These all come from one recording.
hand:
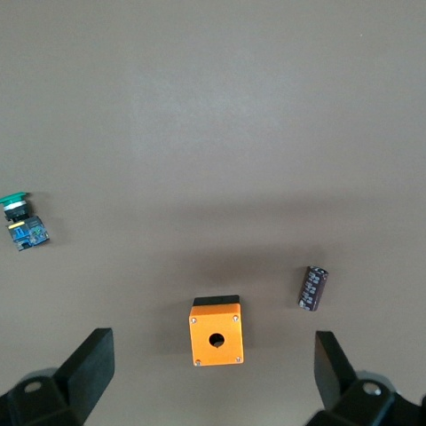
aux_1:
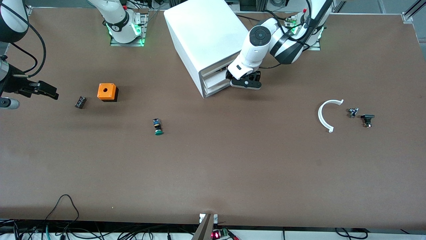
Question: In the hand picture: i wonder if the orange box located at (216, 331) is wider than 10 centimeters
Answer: No.

